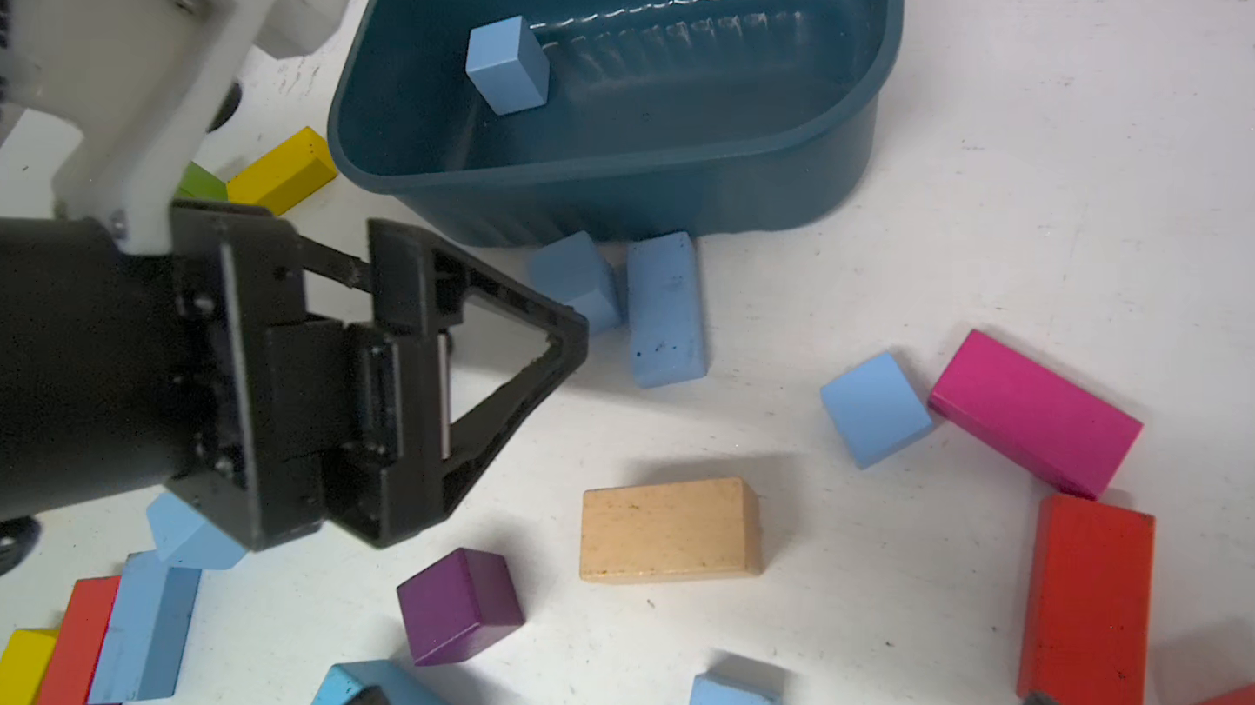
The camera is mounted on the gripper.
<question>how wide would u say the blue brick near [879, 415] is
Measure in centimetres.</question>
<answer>approx. 3.0 centimeters</answer>
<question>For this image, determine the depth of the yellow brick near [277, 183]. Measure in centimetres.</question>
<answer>approx. 33.7 centimeters</answer>
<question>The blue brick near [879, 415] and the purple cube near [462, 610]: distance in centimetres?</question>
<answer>approx. 16.4 centimeters</answer>
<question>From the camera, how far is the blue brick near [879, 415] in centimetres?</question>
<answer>approx. 21.2 centimeters</answer>
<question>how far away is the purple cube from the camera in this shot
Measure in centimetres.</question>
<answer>approx. 21.0 centimeters</answer>
